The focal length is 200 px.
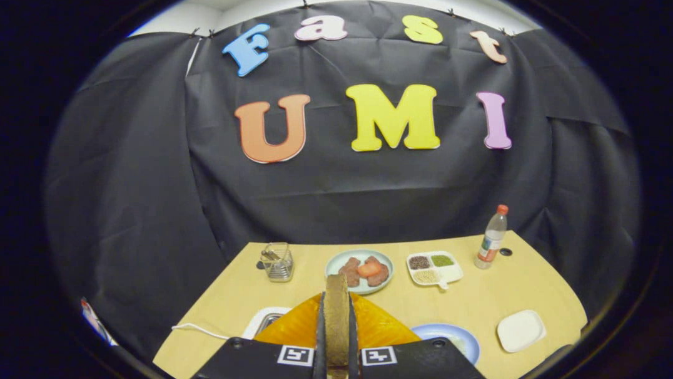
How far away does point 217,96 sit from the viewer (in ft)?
2.256

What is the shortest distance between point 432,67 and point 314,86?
0.511 metres

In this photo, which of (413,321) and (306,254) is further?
(306,254)

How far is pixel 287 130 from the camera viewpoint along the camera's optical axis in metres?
0.741

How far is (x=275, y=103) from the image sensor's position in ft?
2.349

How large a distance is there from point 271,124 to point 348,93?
0.328 metres

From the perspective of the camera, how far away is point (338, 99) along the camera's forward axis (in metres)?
0.708

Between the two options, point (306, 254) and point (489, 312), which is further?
point (306, 254)

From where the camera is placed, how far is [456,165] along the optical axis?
2.386 feet

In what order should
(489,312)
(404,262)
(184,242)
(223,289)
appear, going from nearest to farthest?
(489,312)
(223,289)
(404,262)
(184,242)

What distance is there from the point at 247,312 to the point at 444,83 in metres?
1.138

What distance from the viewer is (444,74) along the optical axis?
629mm

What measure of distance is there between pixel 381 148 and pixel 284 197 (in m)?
0.439

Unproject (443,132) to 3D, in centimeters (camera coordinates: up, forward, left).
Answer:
(27.6, 70.8, -42.7)

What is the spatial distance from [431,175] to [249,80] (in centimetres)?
90.1

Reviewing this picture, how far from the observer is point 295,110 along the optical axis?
0.722 m

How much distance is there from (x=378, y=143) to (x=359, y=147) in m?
0.077

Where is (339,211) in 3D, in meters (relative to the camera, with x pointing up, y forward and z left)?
(-0.100, 0.803, -0.011)

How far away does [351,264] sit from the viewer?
565 mm

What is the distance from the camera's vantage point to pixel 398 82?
0.667 metres

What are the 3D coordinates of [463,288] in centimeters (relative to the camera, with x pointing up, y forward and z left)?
(-30.2, 40.2, -34.8)

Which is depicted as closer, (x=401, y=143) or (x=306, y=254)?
(x=306, y=254)

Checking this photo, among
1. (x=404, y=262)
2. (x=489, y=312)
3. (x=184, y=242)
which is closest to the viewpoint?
(x=489, y=312)
